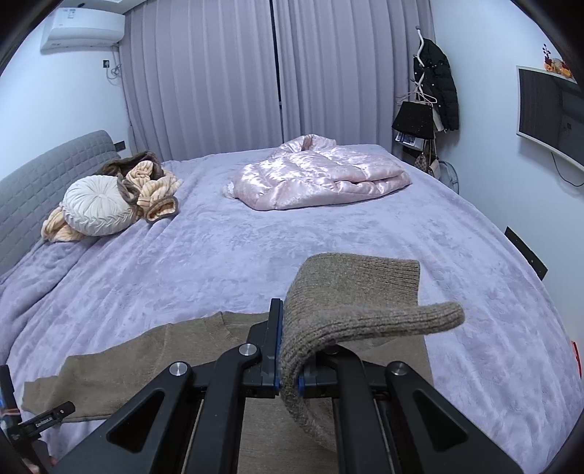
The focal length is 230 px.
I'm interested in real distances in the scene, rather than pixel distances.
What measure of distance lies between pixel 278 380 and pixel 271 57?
1849 millimetres

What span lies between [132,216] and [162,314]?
533mm

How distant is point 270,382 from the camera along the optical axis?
66 millimetres

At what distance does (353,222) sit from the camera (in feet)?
1.786

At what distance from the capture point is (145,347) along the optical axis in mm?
304

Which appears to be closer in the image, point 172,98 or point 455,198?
point 455,198

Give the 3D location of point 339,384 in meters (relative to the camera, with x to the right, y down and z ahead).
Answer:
(0.017, 0.043, 0.061)

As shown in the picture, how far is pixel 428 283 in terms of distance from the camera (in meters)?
0.363

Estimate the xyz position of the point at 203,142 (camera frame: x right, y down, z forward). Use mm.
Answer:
(-675, -882, 1599)

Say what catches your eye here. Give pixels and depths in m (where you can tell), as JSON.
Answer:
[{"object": "black coat", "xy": [440, 84]}, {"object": "round pleated cream cushion", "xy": [97, 206], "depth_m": 0.590}, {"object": "grey quilted headboard", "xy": [40, 182]}]

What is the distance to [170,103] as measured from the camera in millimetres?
1402

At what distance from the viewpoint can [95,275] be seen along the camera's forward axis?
19.09 inches

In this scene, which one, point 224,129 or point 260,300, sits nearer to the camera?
point 260,300

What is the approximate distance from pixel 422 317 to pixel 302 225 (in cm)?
49.7

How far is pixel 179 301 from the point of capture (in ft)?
1.296

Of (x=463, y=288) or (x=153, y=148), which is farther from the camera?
(x=153, y=148)

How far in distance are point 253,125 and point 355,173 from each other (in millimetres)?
1217

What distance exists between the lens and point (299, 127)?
1530 millimetres
